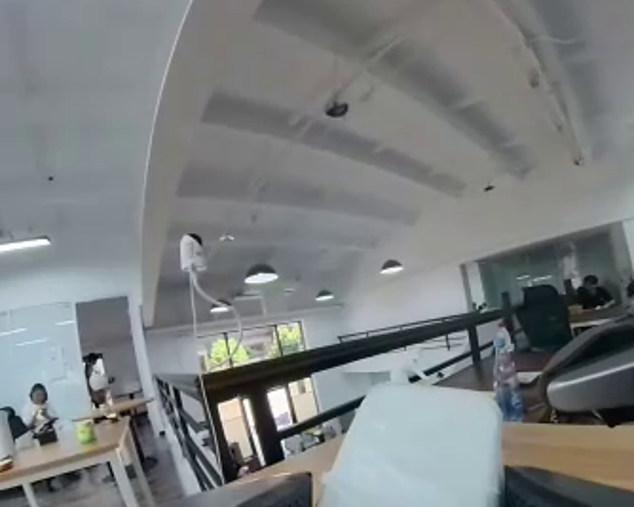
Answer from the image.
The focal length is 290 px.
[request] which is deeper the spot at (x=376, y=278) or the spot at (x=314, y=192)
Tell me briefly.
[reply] The farther one is the spot at (x=376, y=278).
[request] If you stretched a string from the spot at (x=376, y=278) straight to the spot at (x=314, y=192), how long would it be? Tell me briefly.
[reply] It's about 2.27 metres.
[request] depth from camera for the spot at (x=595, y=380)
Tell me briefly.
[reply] 0.11 metres.
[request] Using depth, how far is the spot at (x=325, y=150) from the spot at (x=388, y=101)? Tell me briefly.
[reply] Straight line: 1.09 metres.
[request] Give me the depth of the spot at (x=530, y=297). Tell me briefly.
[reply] Maybe 1.80 metres.
